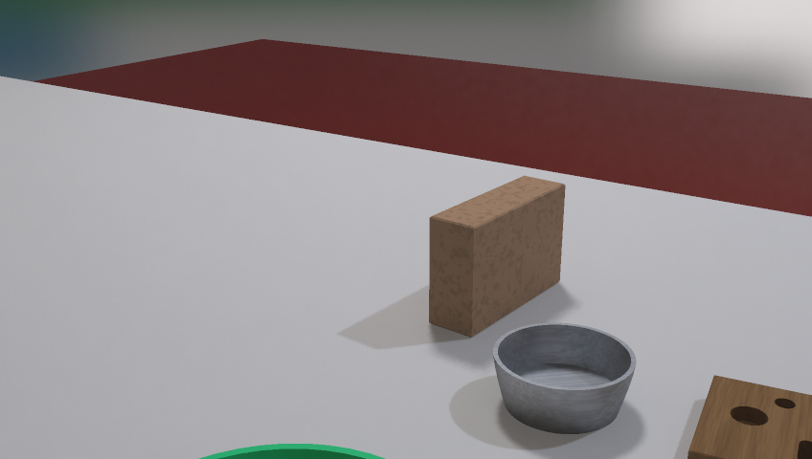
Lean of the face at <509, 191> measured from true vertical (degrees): 90
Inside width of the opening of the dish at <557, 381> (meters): 0.053
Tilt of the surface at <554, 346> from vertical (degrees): 13
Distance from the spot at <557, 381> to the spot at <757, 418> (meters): 0.078
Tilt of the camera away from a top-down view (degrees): 70
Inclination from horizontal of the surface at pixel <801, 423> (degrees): 0
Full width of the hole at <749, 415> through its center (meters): 0.014
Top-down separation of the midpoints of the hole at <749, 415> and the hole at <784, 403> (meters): 0.019
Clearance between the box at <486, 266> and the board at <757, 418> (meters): 0.109
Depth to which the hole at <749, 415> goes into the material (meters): 0.007
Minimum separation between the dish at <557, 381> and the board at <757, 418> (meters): 0.028
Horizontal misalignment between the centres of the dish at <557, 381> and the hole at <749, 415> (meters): 0.072
